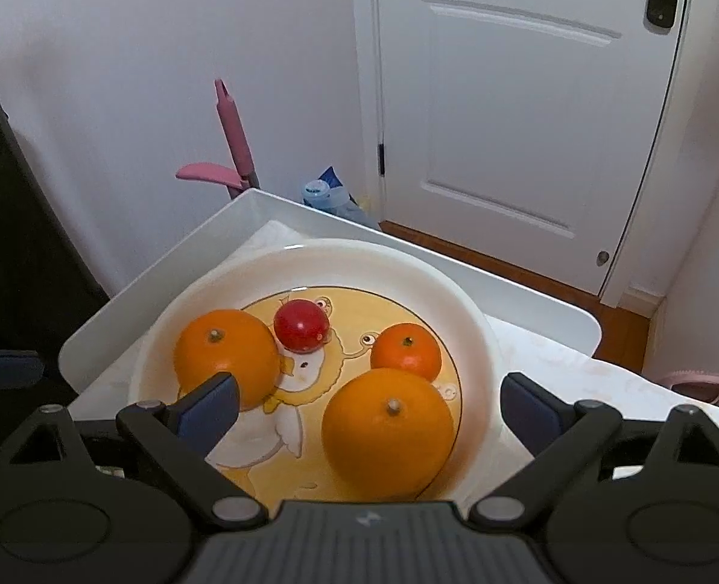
estimated depth of point (484, 180)	120.7 centimetres
the big orange located at (388, 432) z-depth	18.0 centimetres
farther from lens, the plate located at (473, 317) or point (437, 165)	Point (437, 165)
